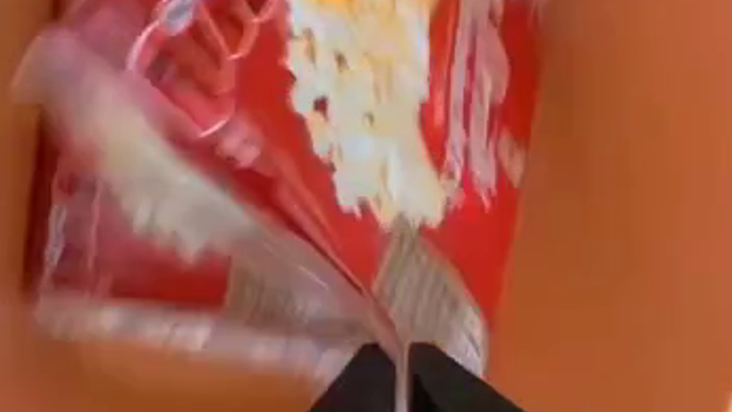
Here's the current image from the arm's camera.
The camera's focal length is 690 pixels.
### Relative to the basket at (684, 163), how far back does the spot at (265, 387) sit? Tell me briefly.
Looks like 0.057 metres.

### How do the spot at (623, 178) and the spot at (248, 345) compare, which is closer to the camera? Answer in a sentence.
The spot at (623, 178) is in front.

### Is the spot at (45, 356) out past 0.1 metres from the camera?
Yes.

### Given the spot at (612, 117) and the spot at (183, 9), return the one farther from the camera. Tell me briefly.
The spot at (612, 117), by depth.

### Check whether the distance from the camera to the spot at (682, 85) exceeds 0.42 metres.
No.

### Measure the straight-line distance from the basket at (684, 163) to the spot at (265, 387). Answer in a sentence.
That's roughly 0.148 metres.

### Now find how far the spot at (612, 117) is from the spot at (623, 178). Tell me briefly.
Roughly 0.019 metres in a straight line.

